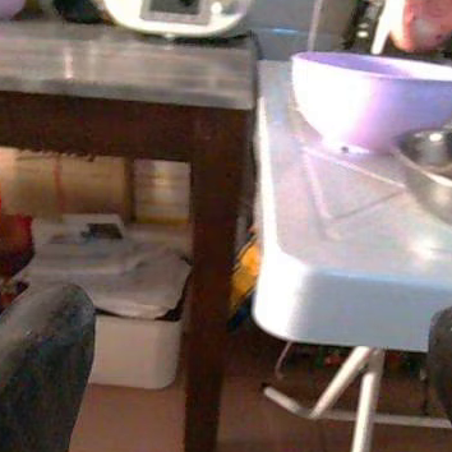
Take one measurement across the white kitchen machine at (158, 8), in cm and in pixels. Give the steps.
Physical span ≈ 24.7 cm
Edge pixels: (106, 8), (248, 8)
Apparent span = 248 - 106 = 142 px
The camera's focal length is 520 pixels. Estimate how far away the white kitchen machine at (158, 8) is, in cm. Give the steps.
Distance = focal length · physical span / apparent span = 520 · 24.7 / 142 = 90.5 cm
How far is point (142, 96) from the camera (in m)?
0.59
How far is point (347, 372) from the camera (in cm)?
77.4
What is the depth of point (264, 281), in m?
0.26
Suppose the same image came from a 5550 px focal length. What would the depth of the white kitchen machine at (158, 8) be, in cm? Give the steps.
Distance = focal length · physical span / apparent span = 5550 · 24.7 / 142 = 965.4 cm
